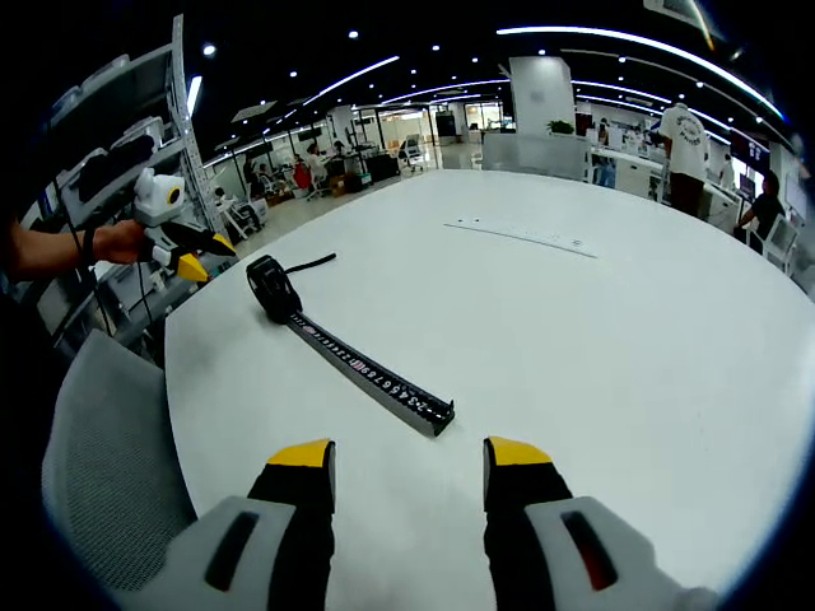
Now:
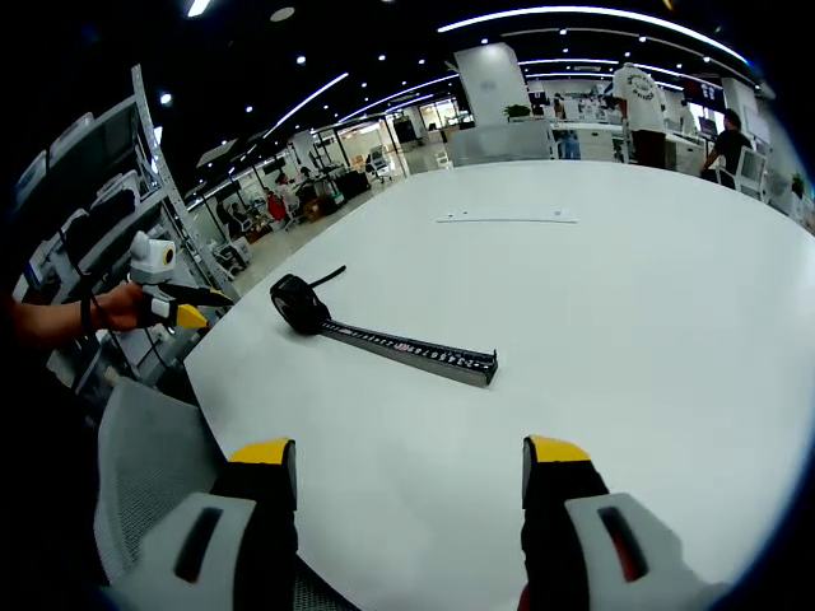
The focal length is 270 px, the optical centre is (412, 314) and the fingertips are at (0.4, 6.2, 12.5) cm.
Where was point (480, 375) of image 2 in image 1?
[428, 425]
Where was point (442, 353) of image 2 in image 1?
[396, 384]
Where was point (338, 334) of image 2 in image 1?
[302, 330]
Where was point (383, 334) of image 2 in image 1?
[344, 343]
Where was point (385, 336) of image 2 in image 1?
[344, 347]
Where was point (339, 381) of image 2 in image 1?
[288, 384]
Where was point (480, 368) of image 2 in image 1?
[431, 416]
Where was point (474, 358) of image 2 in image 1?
[428, 401]
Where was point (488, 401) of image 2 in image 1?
[430, 456]
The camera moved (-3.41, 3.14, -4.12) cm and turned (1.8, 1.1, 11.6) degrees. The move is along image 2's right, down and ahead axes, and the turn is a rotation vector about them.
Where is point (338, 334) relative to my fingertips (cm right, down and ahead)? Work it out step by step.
In image 1: (302, 330)
Lens distortion: too large to triangulate
Depth ≈ 34.7 cm
Right of the camera ≈ -9.9 cm
Down from the camera ≈ 2.5 cm
From the fingertips = (right, down, depth) − fingertips = (-9.9, 2.5, 34.7) − (0.4, 6.2, 12.5) = (-10.3, -3.7, 22.2) cm
Between the fingers? no
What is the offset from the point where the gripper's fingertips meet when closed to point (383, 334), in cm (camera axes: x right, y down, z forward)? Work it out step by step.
In image 1: (344, 343)
Lens distortion: small
Corrected for the turn = (344, 343) rotated by (-1.8, -1.1, -11.6) degrees = (346, 365)
Shift in x = 346 − 383 = -37 px
Pixels from centre = 346 − 412 = -66 px
Depth = (focal length × move right − pixels from centre × move ahead) ÷ shift = (270 × (-3.41) − (-66) × (-4.12)) ÷ (-37) = (-920.7 − 271.92) ÷ (-37) = -1192.62 ÷ (-37) = 32.2 cm
Right of the camera = (x − centre x) × depth ÷ focal length = (383 − 412) × 32.2 ÷ 270 = -3.5 cm
Down from the camera = (y − centre y) × depth ÷ focal length = (334 − 314) × 32.2 ÷ 270 = 2.4 cm
From the fingertips = (right, down, depth) − fingertips = (-3.5, 2.4, 32.2) − (0.4, 6.2, 12.5) = (-3.9, -3.8, 19.7) cm
Between the fingers? no
